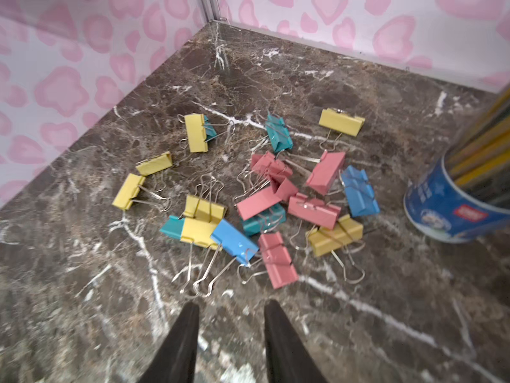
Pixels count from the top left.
[INFO] fingertip closer (the yellow clip near (335, 120) or the teal clip near (272, 217)): the teal clip
[INFO] forward gap from the fingertips along the gripper's pointing direction to the blue binder clip near (354, 180): 0.16 m
[INFO] the blue binder clip near (354, 180) left-right offset relative to the gripper: right by 0.14 m
